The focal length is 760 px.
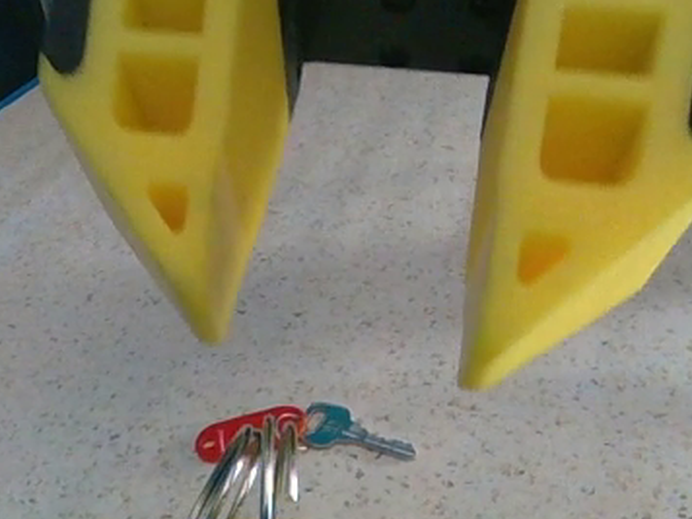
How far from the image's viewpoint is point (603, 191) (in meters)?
0.09

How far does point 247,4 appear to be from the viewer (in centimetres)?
9.7

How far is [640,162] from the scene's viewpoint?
8.8 centimetres

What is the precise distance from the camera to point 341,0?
0.466ft

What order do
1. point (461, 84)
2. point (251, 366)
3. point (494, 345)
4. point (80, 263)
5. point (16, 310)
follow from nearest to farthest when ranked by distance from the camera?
1. point (494, 345)
2. point (251, 366)
3. point (16, 310)
4. point (80, 263)
5. point (461, 84)

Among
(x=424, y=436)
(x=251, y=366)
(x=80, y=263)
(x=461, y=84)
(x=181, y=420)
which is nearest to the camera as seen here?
(x=424, y=436)

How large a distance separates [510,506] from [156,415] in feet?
0.52

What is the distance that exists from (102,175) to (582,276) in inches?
2.26

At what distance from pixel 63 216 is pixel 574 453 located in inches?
14.62

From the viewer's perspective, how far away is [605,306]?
0.10 meters

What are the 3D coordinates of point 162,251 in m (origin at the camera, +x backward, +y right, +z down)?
(-0.089, -0.022, -0.001)

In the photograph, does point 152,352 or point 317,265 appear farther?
point 317,265

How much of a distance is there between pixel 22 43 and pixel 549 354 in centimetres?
69.6

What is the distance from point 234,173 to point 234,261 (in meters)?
0.01

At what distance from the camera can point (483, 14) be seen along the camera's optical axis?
0.464 feet

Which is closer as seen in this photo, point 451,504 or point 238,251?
point 238,251

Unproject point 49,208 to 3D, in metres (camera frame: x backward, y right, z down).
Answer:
(-0.526, -0.214, -0.037)

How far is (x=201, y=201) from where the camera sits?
8.9 centimetres

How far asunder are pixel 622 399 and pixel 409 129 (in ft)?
0.94

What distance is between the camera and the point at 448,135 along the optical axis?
0.54 meters

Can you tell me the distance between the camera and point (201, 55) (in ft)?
0.30

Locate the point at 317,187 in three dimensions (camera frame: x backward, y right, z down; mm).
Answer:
(-498, -19, -47)

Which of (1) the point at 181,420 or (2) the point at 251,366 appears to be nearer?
(1) the point at 181,420
